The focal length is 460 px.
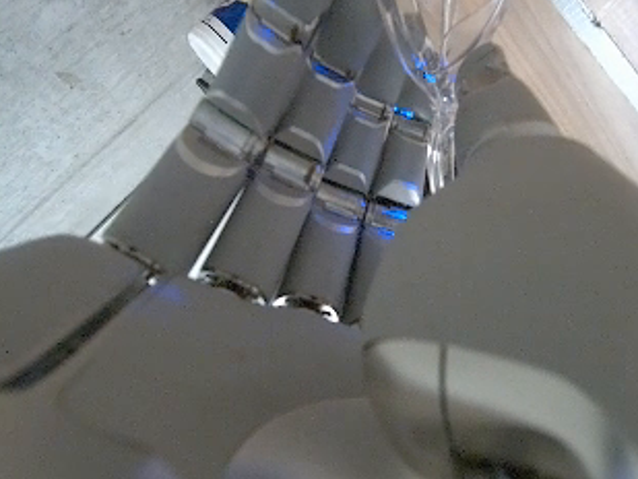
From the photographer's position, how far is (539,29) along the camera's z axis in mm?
273

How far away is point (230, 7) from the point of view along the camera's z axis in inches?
28.76

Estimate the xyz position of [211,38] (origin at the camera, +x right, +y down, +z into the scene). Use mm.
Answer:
(-165, -295, 732)

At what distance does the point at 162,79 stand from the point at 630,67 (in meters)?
1.27

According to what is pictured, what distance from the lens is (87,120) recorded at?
3.772 feet

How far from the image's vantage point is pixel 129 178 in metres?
1.91

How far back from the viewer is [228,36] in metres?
0.72

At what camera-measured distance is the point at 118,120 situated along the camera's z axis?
130.7 cm

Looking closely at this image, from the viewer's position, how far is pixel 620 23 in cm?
22.5

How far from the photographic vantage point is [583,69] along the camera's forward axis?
0.881ft

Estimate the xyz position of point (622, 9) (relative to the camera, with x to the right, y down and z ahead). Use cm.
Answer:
(16.4, -11.5, 21.9)

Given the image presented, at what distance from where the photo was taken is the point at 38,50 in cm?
77.8

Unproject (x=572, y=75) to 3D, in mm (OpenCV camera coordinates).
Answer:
(170, -102, 279)
